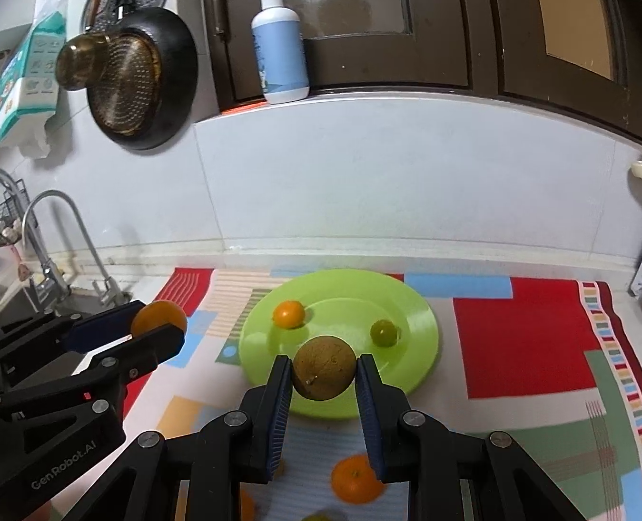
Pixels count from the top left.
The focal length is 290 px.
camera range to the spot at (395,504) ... 6.4in
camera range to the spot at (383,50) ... 12.2in
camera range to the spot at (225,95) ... 14.9in
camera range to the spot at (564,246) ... 12.7in
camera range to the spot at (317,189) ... 14.6in
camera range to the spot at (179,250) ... 18.6in
